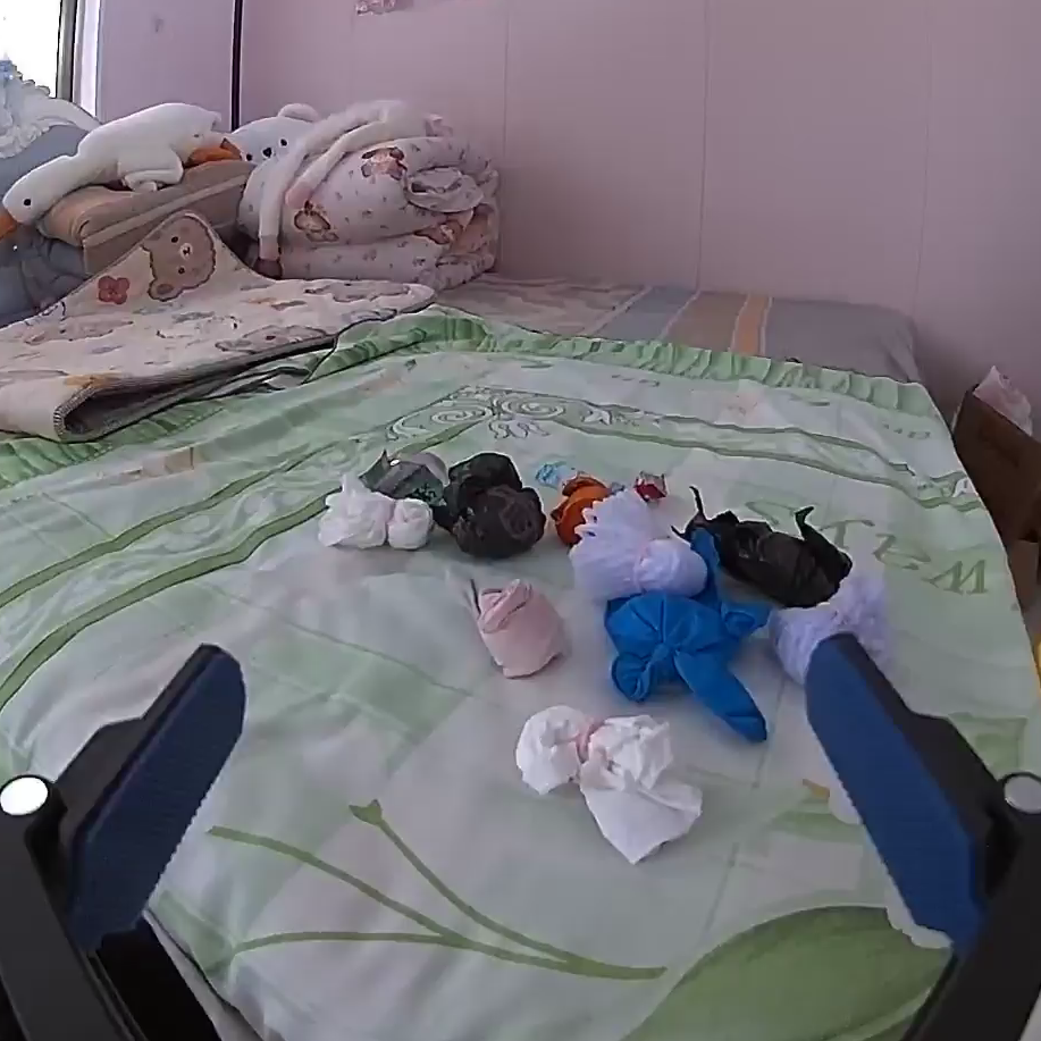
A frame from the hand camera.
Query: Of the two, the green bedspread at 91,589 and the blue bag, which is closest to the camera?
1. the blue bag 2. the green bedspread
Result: 1.
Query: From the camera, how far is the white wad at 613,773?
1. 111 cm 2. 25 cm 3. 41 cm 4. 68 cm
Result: 2.
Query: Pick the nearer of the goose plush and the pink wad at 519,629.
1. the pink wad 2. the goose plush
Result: 1.
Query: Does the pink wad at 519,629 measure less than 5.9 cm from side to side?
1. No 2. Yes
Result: 2.
